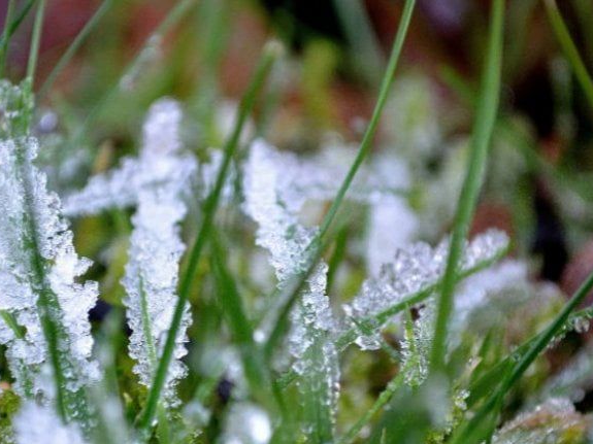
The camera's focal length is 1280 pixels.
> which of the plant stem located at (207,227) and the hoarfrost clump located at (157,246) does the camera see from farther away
hoarfrost clump
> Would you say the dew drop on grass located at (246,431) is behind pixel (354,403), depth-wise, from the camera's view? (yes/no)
No
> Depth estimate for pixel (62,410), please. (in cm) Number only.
12
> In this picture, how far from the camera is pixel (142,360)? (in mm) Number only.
128
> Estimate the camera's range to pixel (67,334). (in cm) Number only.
12
